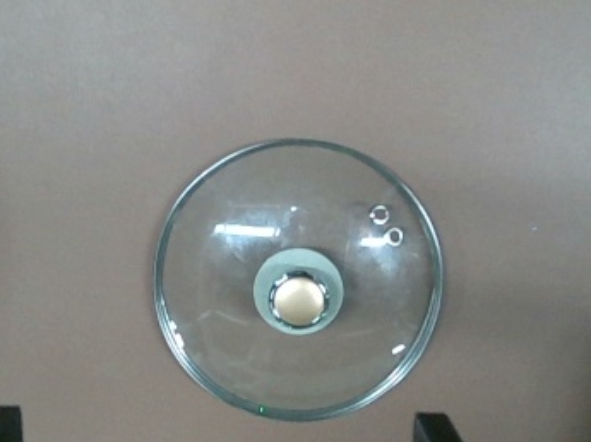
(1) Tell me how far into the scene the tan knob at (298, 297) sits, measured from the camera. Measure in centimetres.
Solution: Looks like 49.8 cm.
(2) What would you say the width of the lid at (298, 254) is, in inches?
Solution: roughly 9.5 in
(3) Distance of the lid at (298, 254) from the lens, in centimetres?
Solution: Approximately 52.6 cm.
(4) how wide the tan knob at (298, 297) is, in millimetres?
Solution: It measures about 41 mm.
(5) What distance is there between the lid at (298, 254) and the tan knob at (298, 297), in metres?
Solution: That's roughly 0.041 m.
